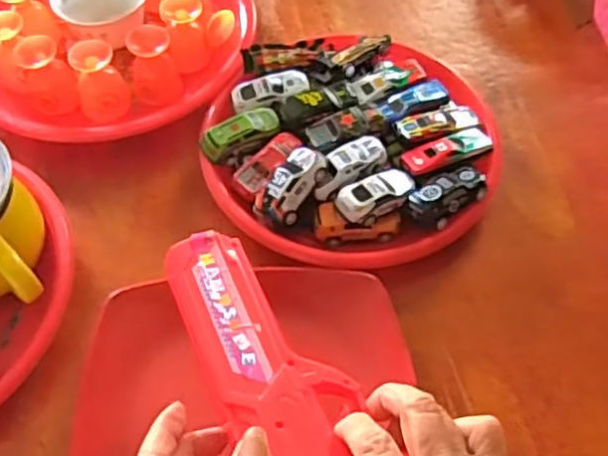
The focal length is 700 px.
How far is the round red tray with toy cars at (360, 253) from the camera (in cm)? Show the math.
Edge pixels: (199, 158), (502, 156)
True span ≈ 23.8 cm
Span in pixels = √((502 - 199)² + (158 - 156)²) = 303 px
Distance from the camera = focal length × true span / span in pixels = 700 × 23.8 / 303 = 55.0 cm
